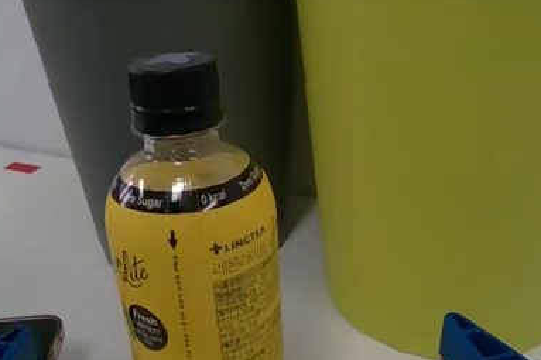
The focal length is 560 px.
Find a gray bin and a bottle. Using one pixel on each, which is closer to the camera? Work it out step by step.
Gray bin: at (85, 27), depth ≈ 31.9 cm
Bottle: at (194, 240), depth ≈ 17.7 cm
Compare the depths: 17.7 < 31.9
Answer: bottle
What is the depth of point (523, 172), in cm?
25.5
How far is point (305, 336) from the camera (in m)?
0.355
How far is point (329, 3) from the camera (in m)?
0.255
